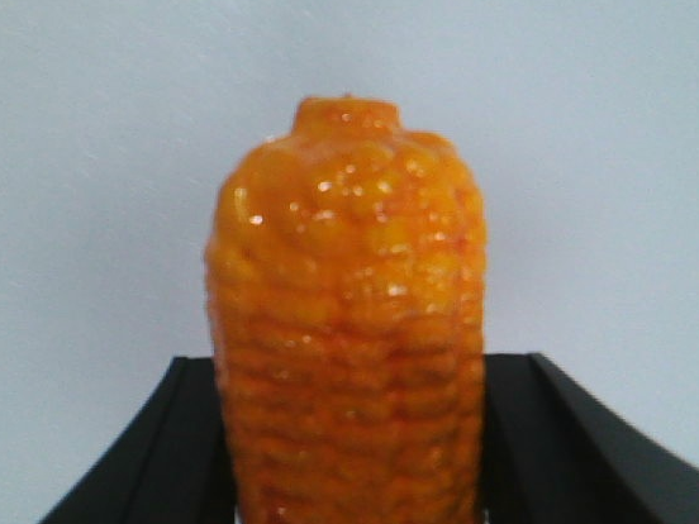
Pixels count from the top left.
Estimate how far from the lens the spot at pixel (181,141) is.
Its depth is about 202 mm.
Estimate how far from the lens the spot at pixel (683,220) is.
Its depth is about 201 mm.
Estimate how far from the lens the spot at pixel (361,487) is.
Its depth is about 90 mm.
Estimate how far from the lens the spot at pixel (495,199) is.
Its depth is about 201 mm.
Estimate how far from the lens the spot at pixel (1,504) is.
Its depth is about 203 mm.
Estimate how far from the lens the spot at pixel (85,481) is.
Its depth is about 82 mm.
